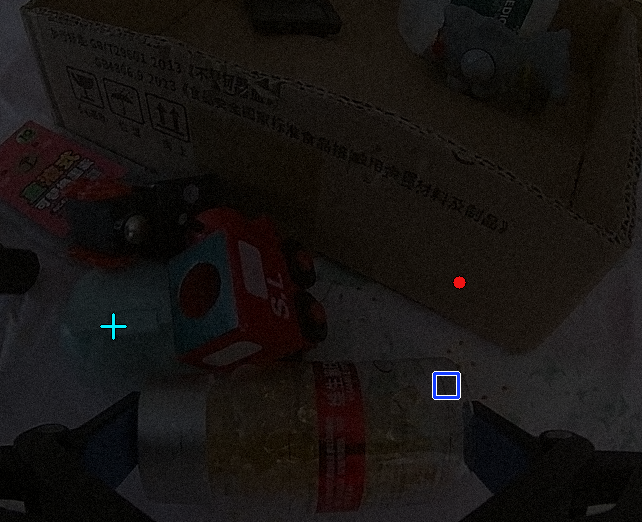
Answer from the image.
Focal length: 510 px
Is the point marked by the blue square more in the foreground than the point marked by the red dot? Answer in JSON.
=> {"answer": true}
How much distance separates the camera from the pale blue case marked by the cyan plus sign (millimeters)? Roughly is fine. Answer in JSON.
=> {"answer_mm": 158}
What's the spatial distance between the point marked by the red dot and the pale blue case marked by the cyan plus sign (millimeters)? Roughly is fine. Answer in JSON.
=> {"answer_mm": 118}
